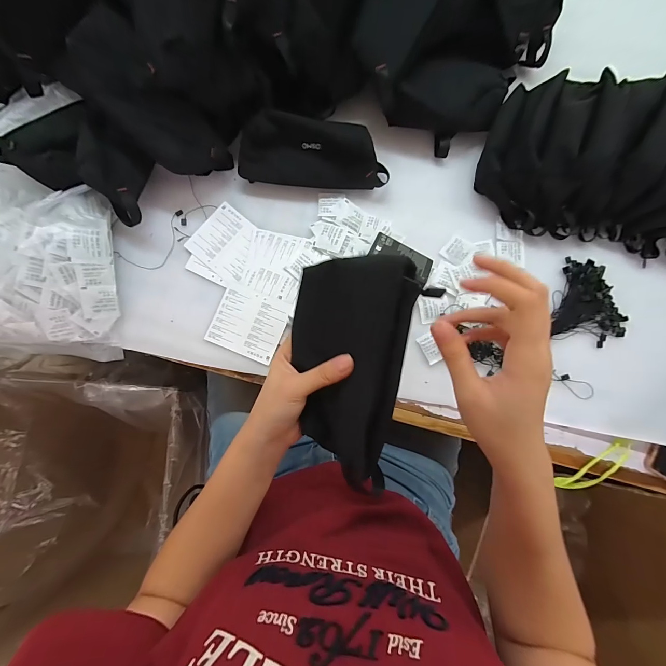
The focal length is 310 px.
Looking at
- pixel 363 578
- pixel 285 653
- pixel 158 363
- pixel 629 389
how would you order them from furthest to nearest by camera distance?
pixel 158 363 > pixel 629 389 > pixel 363 578 > pixel 285 653

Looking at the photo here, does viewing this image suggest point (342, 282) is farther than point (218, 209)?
No

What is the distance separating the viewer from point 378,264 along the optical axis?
0.711 ft

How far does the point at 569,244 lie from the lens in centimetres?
45.7

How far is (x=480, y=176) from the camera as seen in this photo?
1.493ft

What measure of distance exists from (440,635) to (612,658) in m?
1.09

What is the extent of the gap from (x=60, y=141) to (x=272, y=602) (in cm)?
56.7

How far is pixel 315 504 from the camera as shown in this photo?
1.094ft

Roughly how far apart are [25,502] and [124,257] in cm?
56.4

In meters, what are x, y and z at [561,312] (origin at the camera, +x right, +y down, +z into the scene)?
(0.321, -0.029, 0.438)

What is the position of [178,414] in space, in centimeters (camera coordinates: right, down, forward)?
(-29.1, 15.3, 58.7)

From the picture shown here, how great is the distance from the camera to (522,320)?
7.91 inches

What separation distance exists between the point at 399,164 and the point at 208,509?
0.51 meters

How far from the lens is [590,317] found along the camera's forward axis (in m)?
0.44

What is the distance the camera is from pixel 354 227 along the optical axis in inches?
17.94

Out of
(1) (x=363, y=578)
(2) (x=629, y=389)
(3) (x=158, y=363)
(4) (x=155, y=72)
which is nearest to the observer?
(1) (x=363, y=578)

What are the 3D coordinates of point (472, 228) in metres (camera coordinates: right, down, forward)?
(0.205, -0.154, 0.460)

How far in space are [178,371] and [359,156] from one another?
0.56 metres

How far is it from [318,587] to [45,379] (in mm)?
713

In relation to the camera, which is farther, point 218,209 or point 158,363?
point 158,363

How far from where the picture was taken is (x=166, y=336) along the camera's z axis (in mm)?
442

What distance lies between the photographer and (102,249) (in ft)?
1.41

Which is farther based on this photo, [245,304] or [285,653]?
[245,304]
